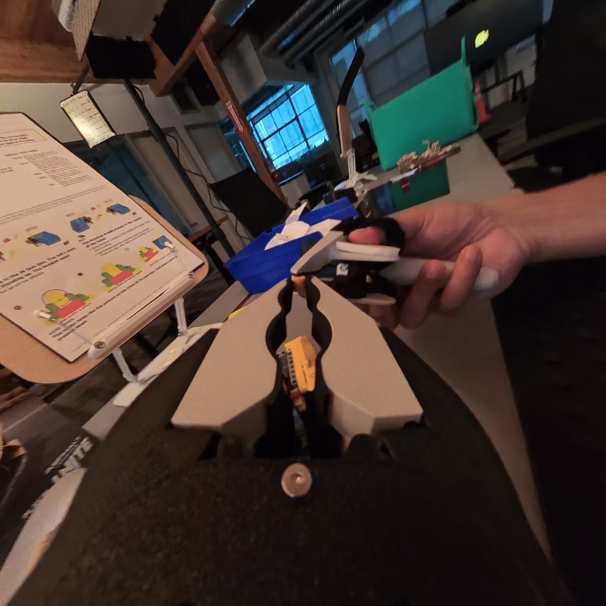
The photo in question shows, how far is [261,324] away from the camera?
0.097 metres

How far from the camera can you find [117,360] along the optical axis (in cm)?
44.8

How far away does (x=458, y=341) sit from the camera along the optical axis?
0.856ft

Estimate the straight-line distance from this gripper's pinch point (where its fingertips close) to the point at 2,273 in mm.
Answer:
469

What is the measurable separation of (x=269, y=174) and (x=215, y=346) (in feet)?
15.203

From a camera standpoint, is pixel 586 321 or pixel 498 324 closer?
pixel 586 321

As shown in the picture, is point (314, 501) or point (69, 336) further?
point (69, 336)

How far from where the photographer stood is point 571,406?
0.523 ft

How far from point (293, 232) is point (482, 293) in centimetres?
54.1

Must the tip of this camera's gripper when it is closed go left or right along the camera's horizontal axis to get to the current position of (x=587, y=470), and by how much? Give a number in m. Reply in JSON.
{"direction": "right", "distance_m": 0.150}

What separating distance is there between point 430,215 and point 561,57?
1.224 meters

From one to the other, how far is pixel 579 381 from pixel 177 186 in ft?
17.646

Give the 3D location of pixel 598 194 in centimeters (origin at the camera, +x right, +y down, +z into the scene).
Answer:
(23.6, -8.6, 20.3)

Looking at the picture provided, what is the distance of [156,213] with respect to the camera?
21.22 inches

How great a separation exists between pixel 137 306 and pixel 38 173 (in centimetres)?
29.9

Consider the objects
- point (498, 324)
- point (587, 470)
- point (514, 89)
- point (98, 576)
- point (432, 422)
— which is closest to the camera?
point (98, 576)

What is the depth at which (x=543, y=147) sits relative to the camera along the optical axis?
668 millimetres

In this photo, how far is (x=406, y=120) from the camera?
3.645 feet

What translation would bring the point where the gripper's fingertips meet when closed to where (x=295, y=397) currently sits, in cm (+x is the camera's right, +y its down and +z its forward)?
(-0.7, 10.2, 8.2)

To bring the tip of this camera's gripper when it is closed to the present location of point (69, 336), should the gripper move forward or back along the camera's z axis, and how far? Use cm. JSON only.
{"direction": "forward", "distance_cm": 21.5}

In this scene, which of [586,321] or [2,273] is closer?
[586,321]

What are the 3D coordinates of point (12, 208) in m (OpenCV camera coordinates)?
(-0.456, -0.148, 0.399)

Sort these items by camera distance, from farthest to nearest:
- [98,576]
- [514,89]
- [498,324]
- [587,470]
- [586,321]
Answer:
[514,89] > [498,324] > [586,321] > [587,470] > [98,576]

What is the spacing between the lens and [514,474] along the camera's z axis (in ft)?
0.527

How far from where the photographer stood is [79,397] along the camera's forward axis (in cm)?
257.0

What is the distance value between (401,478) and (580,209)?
276 millimetres

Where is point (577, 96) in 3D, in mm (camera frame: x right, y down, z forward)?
(845, -636, 784)
